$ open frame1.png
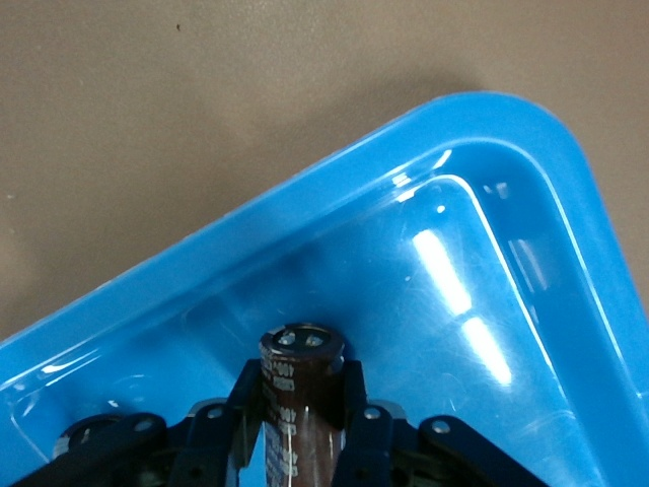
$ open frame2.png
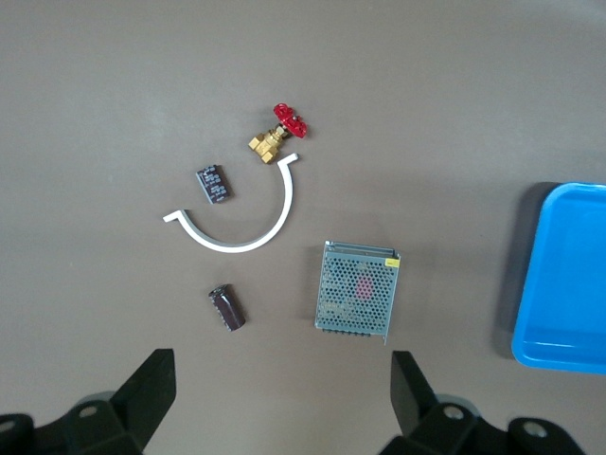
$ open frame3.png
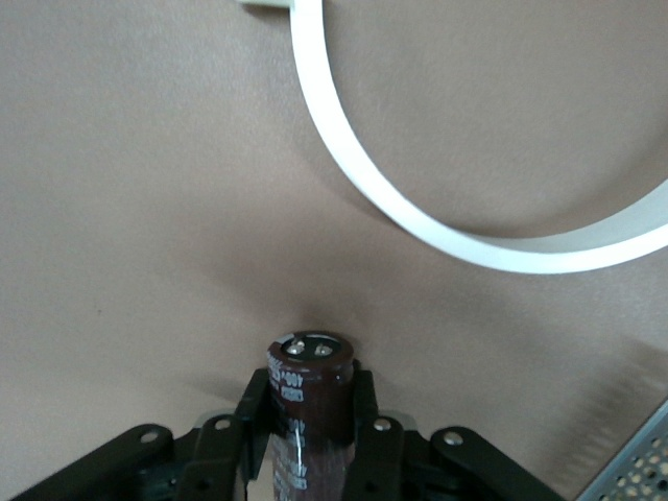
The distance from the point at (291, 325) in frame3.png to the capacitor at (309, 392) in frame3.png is three centimetres.
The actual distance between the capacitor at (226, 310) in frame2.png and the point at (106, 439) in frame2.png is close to forty-four centimetres.
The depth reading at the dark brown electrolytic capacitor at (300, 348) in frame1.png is fourteen centimetres.
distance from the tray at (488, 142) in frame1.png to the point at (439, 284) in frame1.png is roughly six centimetres
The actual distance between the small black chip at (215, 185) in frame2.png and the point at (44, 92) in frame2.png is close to twenty-six centimetres.
